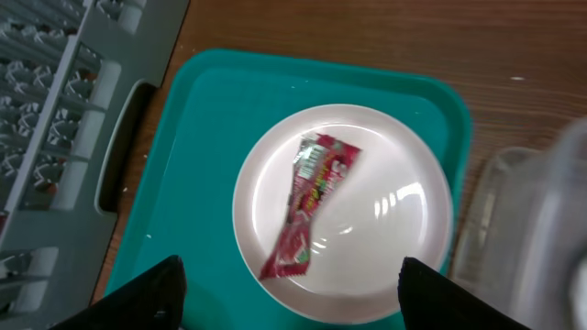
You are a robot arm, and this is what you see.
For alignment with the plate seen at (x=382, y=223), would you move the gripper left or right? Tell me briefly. Right, no doubt.
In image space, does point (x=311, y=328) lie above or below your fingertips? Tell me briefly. In the camera image, point (x=311, y=328) is below the fingertips.
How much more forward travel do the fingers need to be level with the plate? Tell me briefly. 14.1 cm ahead.
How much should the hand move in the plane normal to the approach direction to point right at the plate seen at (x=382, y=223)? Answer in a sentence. Go 7.8 cm right and 8.2 cm down.
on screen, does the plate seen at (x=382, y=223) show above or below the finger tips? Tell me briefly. The plate seen at (x=382, y=223) appears above the finger tips in the 2D image.
